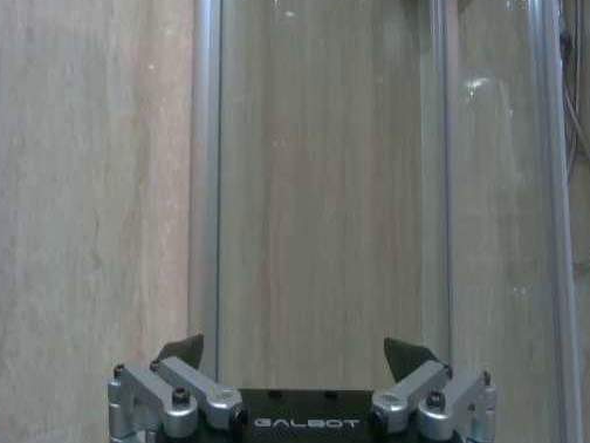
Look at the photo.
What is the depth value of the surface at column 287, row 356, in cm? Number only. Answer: 75.4
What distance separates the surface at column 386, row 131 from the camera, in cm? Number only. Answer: 109.6
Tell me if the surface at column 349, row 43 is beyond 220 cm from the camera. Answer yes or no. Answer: no
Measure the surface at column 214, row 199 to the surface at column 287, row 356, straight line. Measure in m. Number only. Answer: 0.297
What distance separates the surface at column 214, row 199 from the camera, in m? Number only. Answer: 0.598
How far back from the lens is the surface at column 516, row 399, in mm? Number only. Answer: 1035
